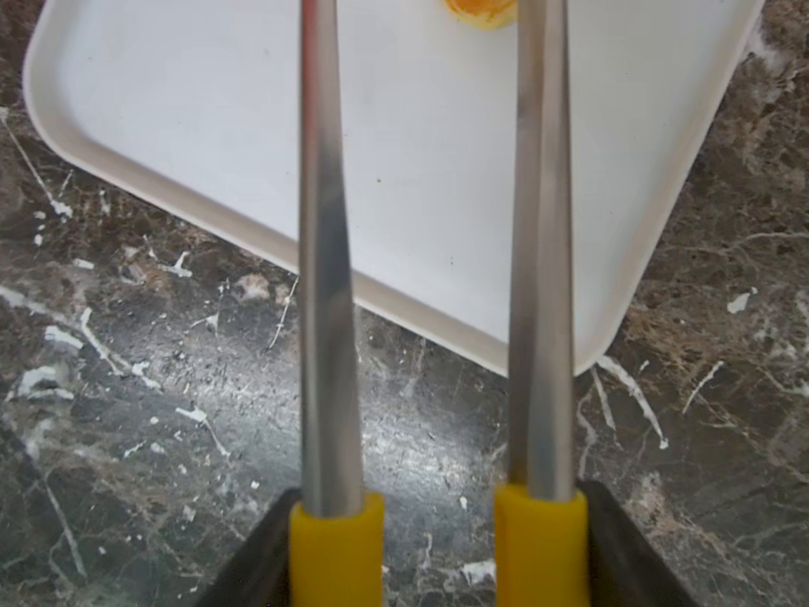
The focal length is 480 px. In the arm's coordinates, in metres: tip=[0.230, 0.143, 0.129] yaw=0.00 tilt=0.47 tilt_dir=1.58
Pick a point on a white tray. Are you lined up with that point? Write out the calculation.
White tray: pixel (161, 62)
Spot straight below the gripper: (447, 356)
Offset right in the image ≈ -0.126 m
Offset up in the image ≈ 0.121 m
Image right, in the arm's axes = (cos(yaw), sin(yaw)) = (cos(0.00), sin(0.00)) = (1.000, 0.000)
Image up, in the arm's axes = (-sin(yaw), cos(yaw)) = (0.000, 1.000)
Move = offset right × image right + offset up × image up = -0.126 × (1.000, 0.000) + 0.121 × (0.000, 1.000) = (-0.126, 0.121) m
Target = tip + move = (0.230, 0.143) + (-0.126, 0.121) = (0.104, 0.264) m
Length of the move = √((-0.126)² + 0.121²) = 0.175 m
Lined up (within 0.02 m)? 0.175 ≥ 0.02, so no
